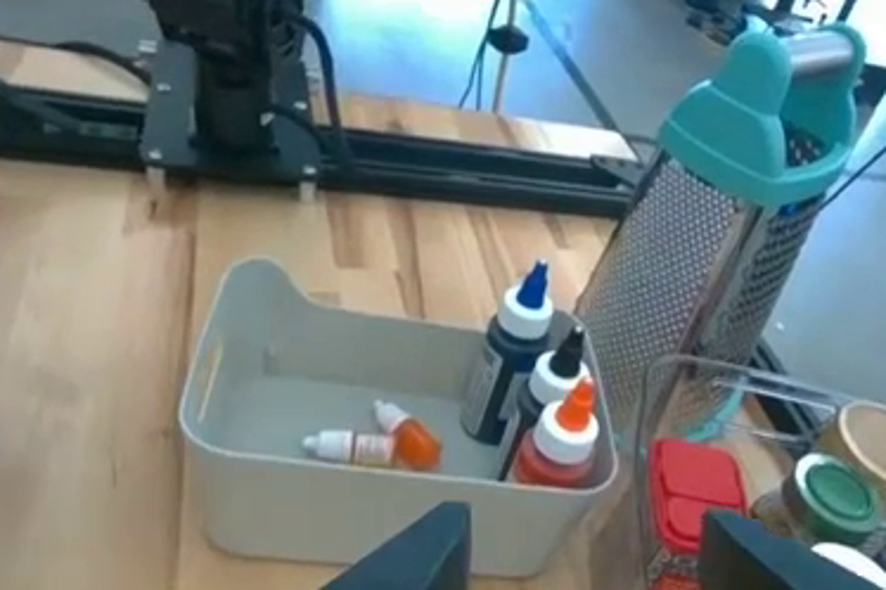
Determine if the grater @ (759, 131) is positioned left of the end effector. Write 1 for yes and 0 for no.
0
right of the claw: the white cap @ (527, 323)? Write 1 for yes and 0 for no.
0
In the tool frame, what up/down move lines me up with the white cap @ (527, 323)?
Down: 4.8 cm.
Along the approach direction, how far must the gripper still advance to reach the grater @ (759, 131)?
29.6 cm.
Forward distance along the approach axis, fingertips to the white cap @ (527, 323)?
29.6 cm.
